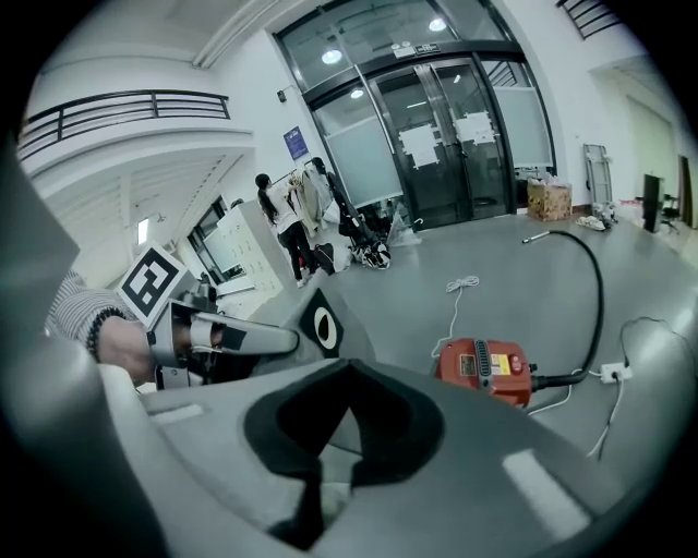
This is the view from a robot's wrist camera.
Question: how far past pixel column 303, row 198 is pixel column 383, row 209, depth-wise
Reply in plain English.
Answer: Roughly 0.53 metres.

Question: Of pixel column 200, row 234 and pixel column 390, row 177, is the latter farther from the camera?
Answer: No.

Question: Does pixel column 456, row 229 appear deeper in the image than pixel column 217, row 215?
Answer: No.

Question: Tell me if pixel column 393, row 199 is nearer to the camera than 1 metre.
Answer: No.

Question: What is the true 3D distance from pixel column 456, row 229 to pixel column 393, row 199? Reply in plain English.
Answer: Roughly 1.08 metres.

